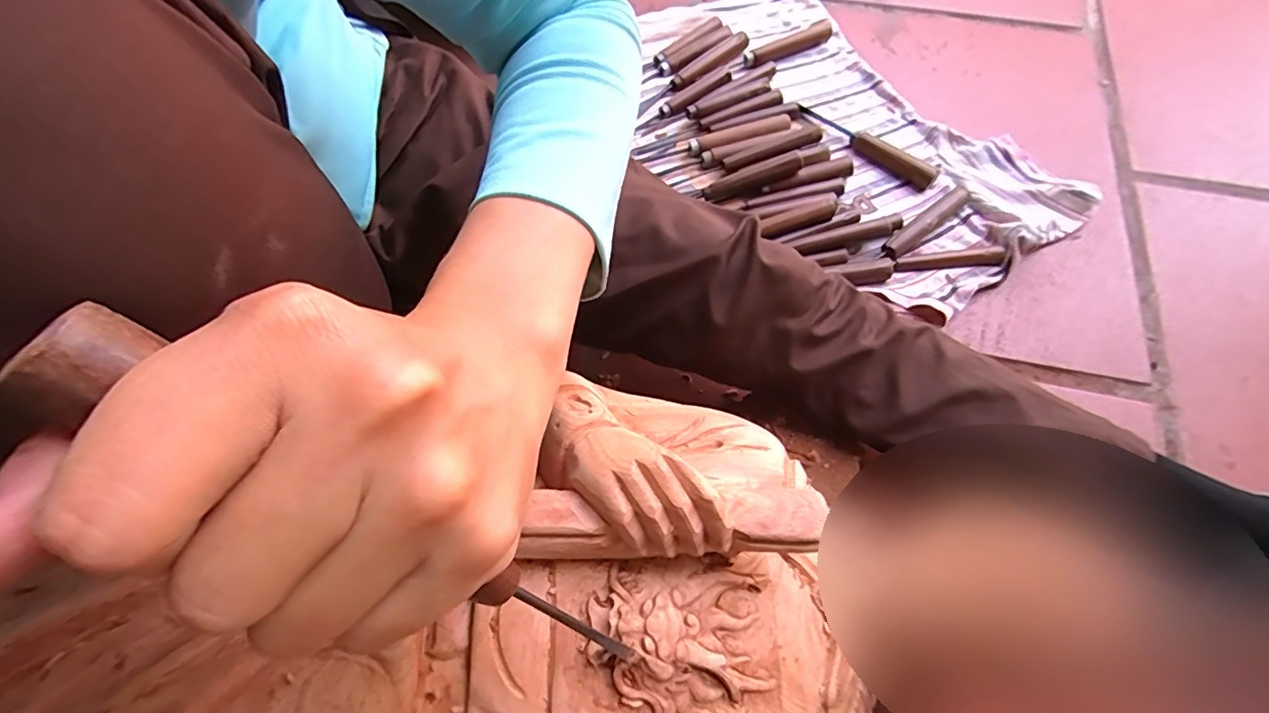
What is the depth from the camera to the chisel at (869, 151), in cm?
60.9
